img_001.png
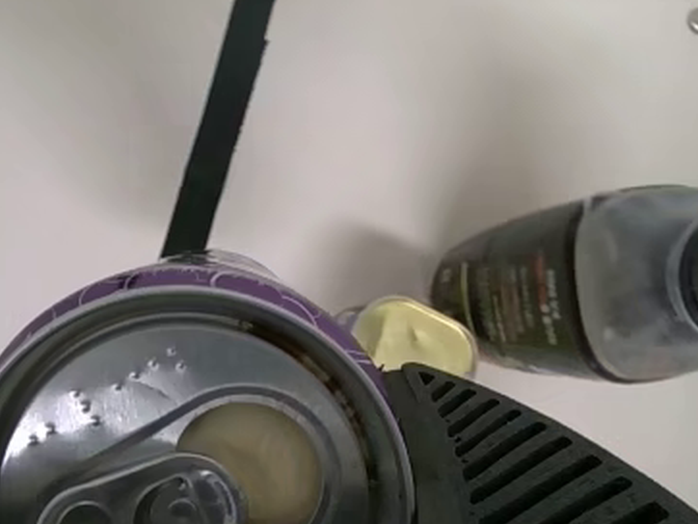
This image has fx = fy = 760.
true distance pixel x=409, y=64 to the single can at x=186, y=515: 32.4 cm
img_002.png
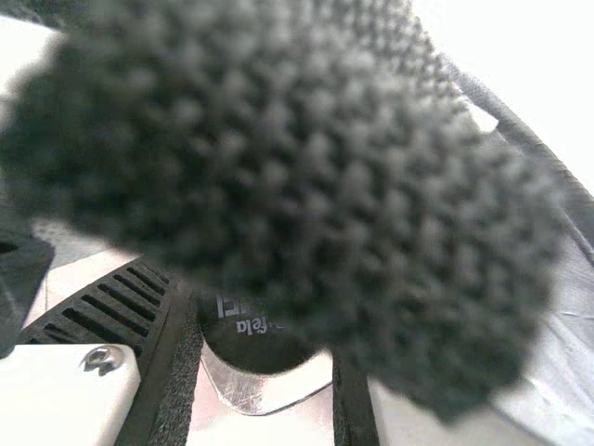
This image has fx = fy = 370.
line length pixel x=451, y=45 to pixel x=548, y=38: 9.0 cm
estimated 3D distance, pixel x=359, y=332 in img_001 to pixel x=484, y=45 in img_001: 17.1 cm
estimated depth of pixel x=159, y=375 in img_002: 6.7 cm
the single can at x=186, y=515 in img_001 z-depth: 8.5 cm
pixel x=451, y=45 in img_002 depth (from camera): 34.6 cm
